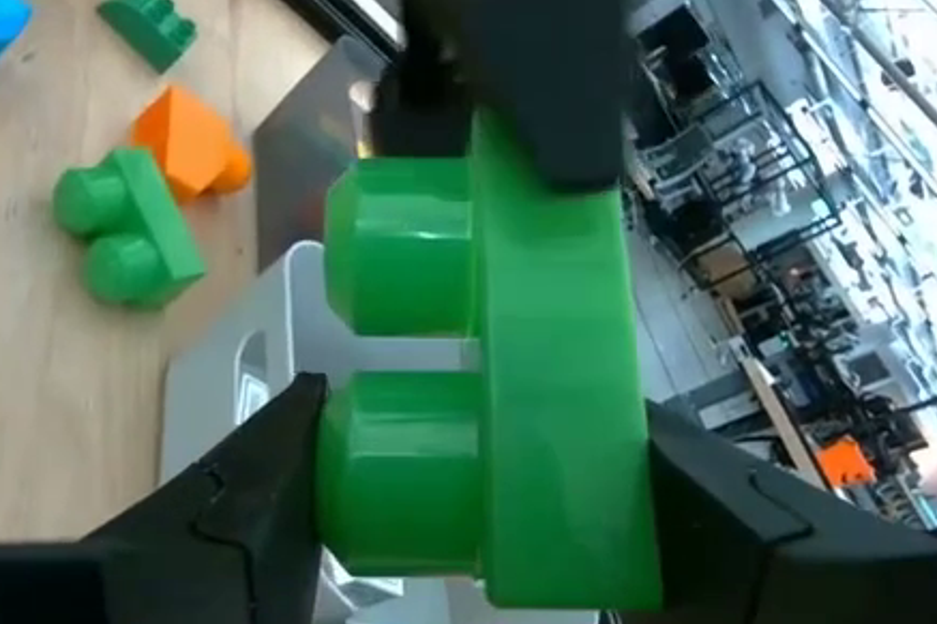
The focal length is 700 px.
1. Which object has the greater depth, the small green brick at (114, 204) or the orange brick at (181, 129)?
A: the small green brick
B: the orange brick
B
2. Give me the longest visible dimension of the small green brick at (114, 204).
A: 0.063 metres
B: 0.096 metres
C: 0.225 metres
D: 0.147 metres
A
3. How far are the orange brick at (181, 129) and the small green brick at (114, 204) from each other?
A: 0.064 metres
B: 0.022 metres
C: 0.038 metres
A
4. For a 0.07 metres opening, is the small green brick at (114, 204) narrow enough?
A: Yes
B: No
A
